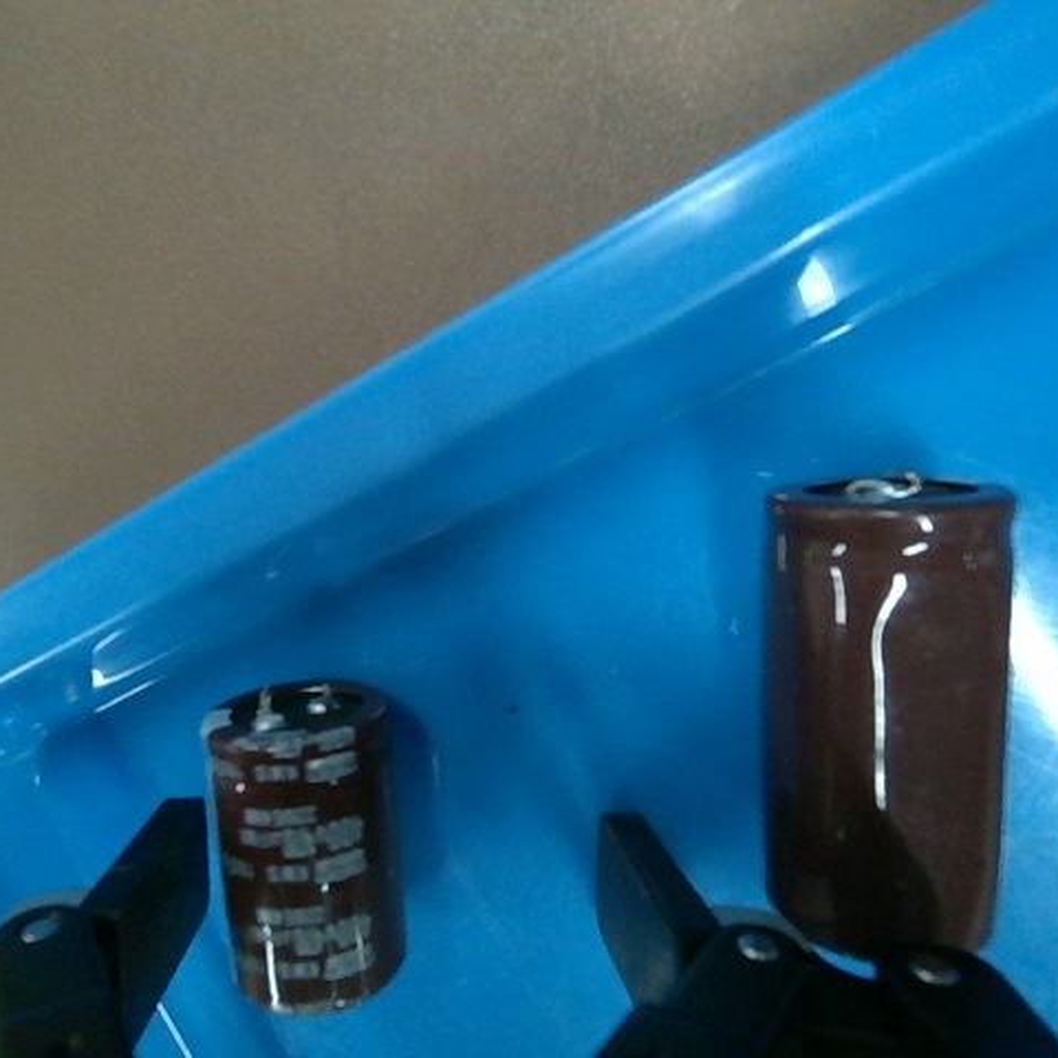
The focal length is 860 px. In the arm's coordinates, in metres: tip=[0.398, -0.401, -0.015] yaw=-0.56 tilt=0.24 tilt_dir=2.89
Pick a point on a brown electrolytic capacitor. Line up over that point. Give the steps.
Brown electrolytic capacitor: pixel (893, 567)
Where the gripper would land: (403, 861)
Offset right in the image ~ 0.073 m
Offset up in the image ~ 0.067 m
Image right, in the arm's axes = (cos(yaw), sin(yaw)) = (cos(-0.56), sin(-0.56)) = (0.847, -0.531)
Image up, in the arm's axes = (-sin(yaw), cos(yaw)) = (0.531, 0.847)
Move = offset right * image right + offset up * image up = 0.073 * (0.847, -0.531) + 0.067 * (0.531, 0.847) = (0.097, 0.018) m
Target = tip + move = (0.398, -0.401) + (0.097, 0.018) = (0.495, -0.383) m
Distance to move = sqrt(0.097**2 + 0.018**2) = 0.099 m
Already lined up (within 0.02 m)? 0.099 >= 0.02, so no
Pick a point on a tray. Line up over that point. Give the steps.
Tray: pixel (505, 534)
Where the gripper would land: (403, 861)
Offset right in the image ~ 0.022 m
Offset up in the image ~ 0.066 m
Image right, in the arm's axes = (cos(yaw), sin(yaw)) = (cos(-0.56), sin(-0.56)) = (0.847, -0.531)
Image up, in the arm's axes = (-sin(yaw), cos(yaw)) = (0.531, 0.847)
Move = offset right * image right + offset up * image up = 0.022 * (0.847, -0.531) + 0.066 * (0.531, 0.847) = (0.054, 0.044) m
Target = tip + move = (0.398, -0.401) + (0.054, 0.044) = (0.452, -0.357) m
Distance to move = sqrt(0.054**2 + 0.044**2) = 0.070 m
Already lined up (within 0.02 m)? 0.070 >= 0.02, so no
